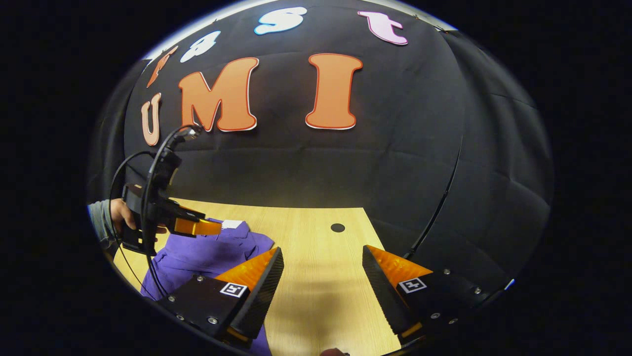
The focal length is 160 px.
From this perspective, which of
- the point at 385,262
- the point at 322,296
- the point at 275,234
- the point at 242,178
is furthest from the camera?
the point at 242,178

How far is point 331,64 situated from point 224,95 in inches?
13.58

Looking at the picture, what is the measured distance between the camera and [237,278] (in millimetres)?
83

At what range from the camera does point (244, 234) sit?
0.472m

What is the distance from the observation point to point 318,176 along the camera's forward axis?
0.590 meters

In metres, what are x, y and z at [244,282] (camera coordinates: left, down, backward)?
(0.050, 0.077, -0.079)

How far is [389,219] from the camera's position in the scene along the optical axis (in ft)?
2.257

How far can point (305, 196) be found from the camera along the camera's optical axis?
2.134ft

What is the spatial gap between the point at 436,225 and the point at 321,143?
71.5 cm

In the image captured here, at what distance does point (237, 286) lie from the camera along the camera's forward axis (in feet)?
0.219

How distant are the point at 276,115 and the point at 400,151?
0.456 meters

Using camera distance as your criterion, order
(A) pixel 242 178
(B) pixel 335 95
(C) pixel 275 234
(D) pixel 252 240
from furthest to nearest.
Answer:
(A) pixel 242 178 > (C) pixel 275 234 > (D) pixel 252 240 > (B) pixel 335 95

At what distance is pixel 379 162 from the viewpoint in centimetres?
56.1

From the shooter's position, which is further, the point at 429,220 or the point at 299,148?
the point at 429,220

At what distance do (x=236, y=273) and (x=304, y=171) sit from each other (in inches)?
19.62

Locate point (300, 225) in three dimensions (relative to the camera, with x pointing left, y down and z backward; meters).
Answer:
(0.061, 0.181, -0.570)

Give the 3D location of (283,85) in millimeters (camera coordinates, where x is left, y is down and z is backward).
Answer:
(99, -324, -378)

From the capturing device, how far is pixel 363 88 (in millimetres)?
393

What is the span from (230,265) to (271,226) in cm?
24.3

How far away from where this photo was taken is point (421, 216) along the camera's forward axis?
0.652m

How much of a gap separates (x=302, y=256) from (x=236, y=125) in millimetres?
504

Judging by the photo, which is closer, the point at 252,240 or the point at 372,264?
the point at 372,264

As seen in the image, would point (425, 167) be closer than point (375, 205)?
Yes
